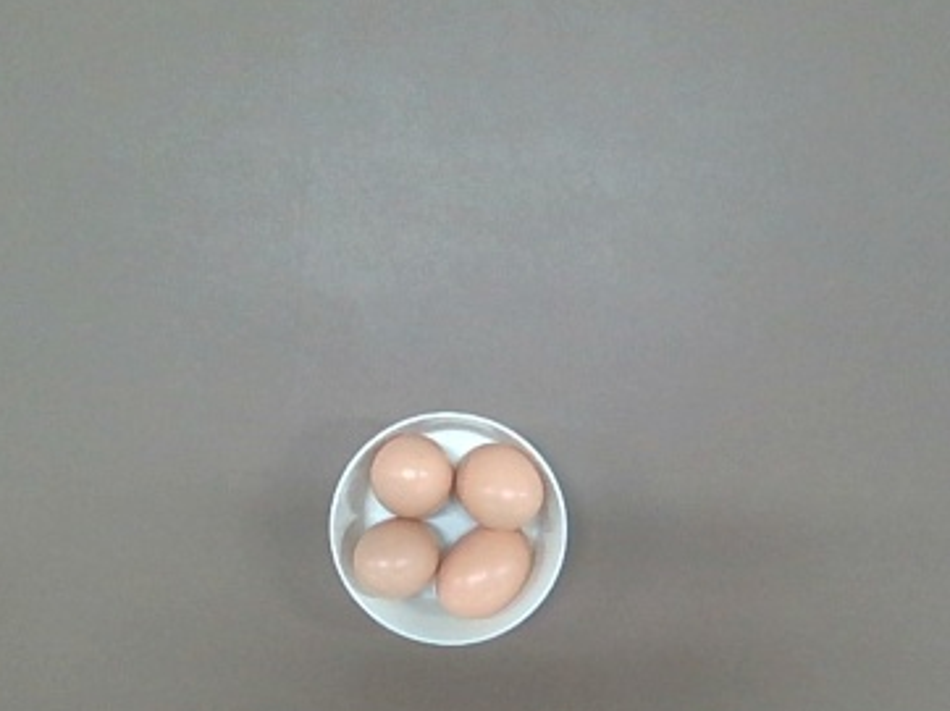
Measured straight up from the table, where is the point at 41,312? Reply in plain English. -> It's 0.0 centimeters up.
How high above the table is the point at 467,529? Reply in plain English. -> Its height is 2.0 centimeters.
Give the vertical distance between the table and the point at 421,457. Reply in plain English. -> It's 4.7 centimeters up.
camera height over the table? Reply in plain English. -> The camera is at 54.7 centimeters.
